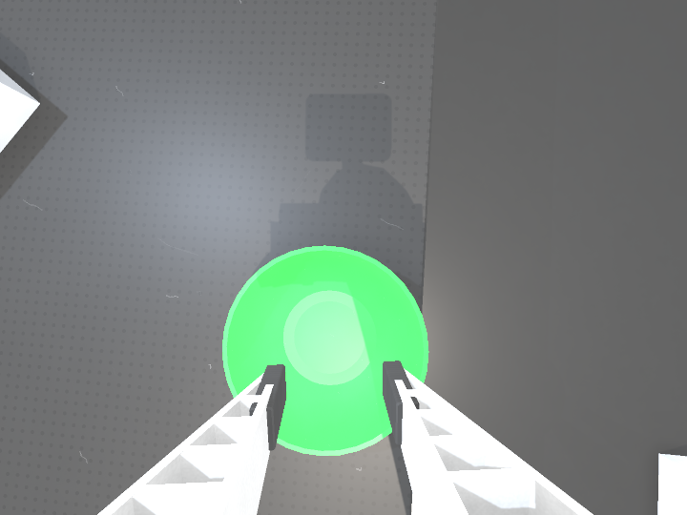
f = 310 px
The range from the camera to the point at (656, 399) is 97.5 cm.
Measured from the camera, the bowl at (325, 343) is 23.5 cm away.
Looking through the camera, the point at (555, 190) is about 102.5 cm away.
